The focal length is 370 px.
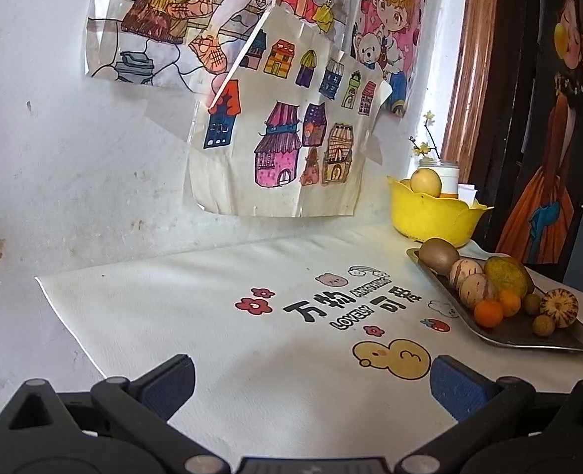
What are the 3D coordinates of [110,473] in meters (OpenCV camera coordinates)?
(-0.033, 0.041, 0.050)

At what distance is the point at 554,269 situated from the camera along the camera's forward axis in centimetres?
127.1

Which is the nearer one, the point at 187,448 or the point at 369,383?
the point at 187,448

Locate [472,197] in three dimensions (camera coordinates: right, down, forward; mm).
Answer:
(359, -85, 671)

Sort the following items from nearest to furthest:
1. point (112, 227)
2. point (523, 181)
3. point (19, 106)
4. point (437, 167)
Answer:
point (19, 106), point (112, 227), point (437, 167), point (523, 181)

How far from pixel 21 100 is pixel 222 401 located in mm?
274

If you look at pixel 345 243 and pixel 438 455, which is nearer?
pixel 438 455

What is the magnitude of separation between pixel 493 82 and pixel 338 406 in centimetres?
83.0

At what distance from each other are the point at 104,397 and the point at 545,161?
1.31 metres

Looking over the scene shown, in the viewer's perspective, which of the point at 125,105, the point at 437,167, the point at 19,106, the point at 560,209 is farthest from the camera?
the point at 560,209

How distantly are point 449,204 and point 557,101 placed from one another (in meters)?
0.83

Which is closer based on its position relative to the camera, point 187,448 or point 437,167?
point 187,448

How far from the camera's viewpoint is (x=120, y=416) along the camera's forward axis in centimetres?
7.1

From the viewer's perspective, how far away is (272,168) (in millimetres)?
469

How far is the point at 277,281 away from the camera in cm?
37.8

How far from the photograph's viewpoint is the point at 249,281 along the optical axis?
36.3 centimetres

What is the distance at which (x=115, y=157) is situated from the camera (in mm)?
311

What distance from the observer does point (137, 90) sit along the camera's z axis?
305mm

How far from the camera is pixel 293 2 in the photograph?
0.40 m

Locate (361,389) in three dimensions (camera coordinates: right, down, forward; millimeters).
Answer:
(45, 98, 222)

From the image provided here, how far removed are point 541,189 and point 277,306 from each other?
113.2 cm

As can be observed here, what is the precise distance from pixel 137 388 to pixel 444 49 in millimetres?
880

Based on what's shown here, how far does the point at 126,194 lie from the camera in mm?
331
